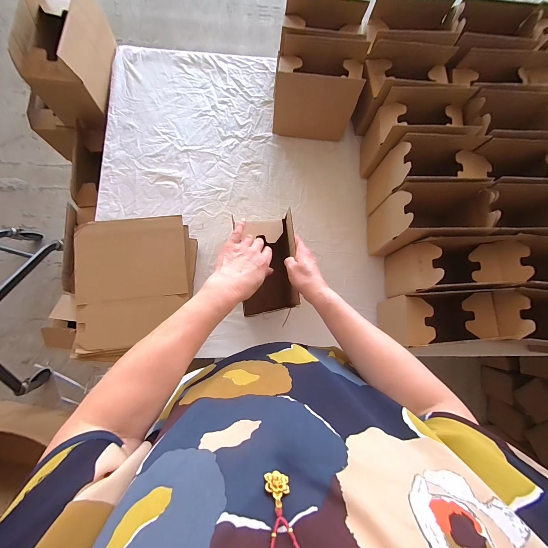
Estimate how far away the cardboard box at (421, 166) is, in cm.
64.4
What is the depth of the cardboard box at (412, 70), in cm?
66.5
